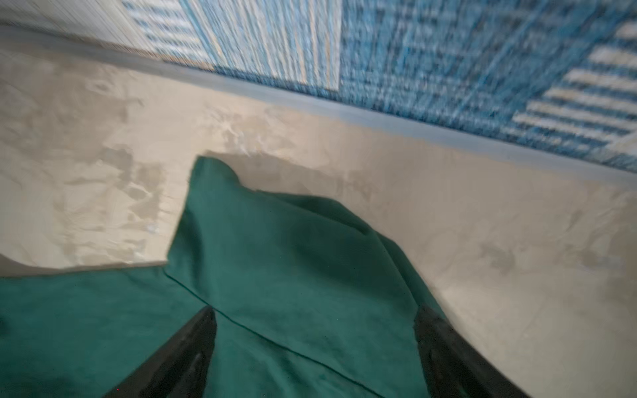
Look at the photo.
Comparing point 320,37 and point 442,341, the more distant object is point 320,37.
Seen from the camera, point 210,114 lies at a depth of 20.2 centimeters.
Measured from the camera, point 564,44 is 12.2 centimeters away.
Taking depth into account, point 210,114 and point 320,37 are 11.2 centimeters apart.
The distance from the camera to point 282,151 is 18.6 centimeters.
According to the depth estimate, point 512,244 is 15.4 centimeters from the camera.
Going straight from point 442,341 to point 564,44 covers 16.1 centimeters.
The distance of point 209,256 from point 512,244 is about 21.2 centimeters.
